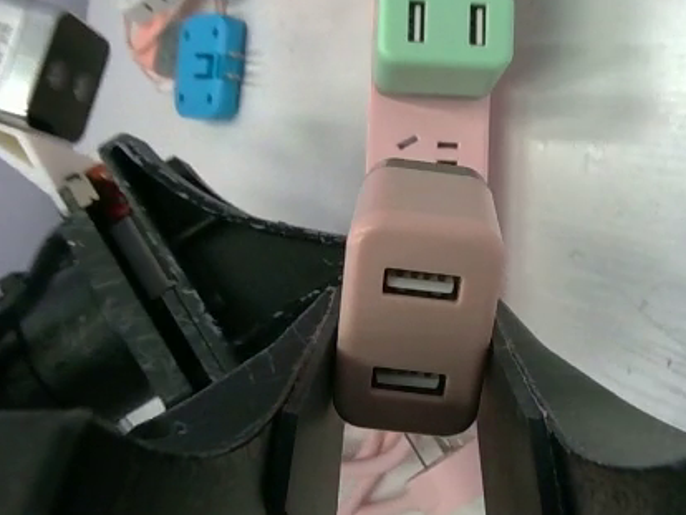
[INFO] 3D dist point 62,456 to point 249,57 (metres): 0.385
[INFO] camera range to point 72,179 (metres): 0.215
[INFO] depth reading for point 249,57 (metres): 0.396
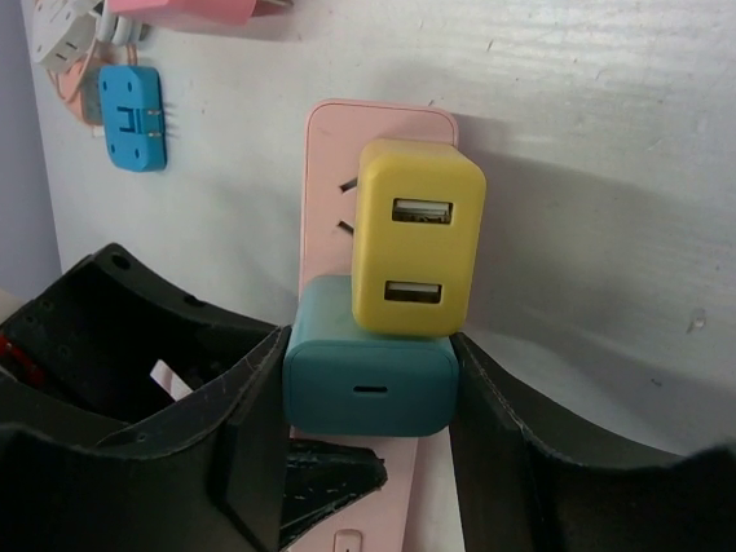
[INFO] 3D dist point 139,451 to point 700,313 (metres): 0.125
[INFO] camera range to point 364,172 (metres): 0.114
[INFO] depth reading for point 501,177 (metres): 0.154
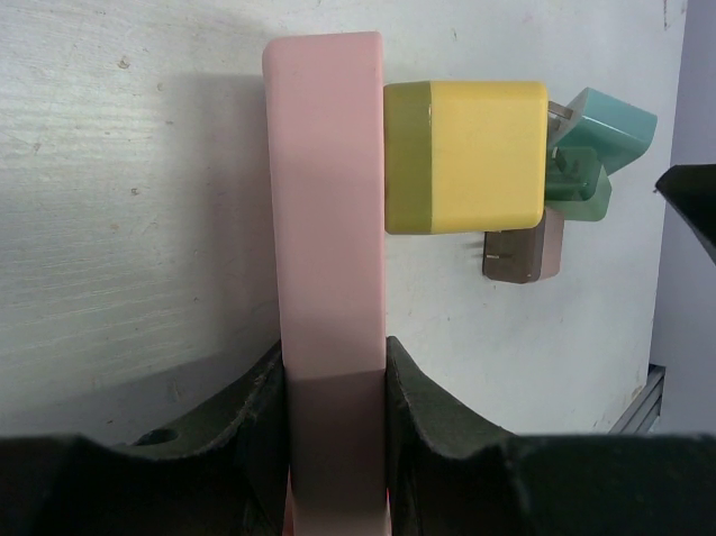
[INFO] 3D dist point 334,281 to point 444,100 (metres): 0.054
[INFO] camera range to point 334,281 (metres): 0.106
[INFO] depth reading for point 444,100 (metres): 0.111
